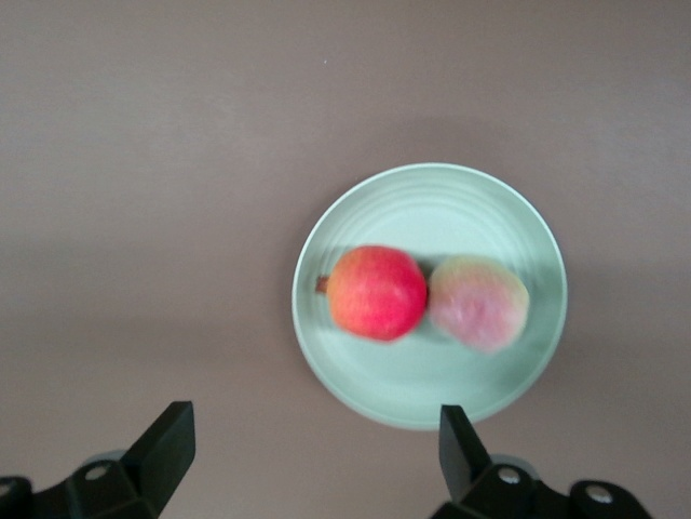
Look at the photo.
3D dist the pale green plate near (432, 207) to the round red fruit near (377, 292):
10.1 centimeters.
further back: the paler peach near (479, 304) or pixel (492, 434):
Pixel (492, 434).
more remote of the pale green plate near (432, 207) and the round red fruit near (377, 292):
The pale green plate.
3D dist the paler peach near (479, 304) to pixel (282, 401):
20.7 centimeters.
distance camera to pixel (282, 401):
39.4 centimeters.
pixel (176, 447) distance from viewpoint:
13.4 centimeters.
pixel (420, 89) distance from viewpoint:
34.7 centimeters.
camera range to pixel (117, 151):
36.7 centimeters.
